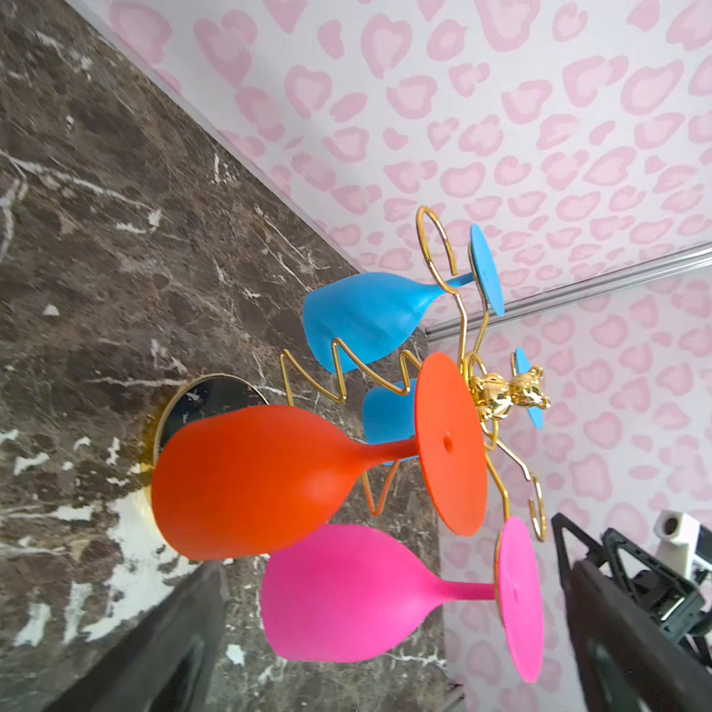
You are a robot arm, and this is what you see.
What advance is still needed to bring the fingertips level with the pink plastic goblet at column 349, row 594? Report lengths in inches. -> approximately 4.0 inches
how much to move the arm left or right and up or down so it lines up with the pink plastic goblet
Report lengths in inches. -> 1.0 inches left, then 5.9 inches down
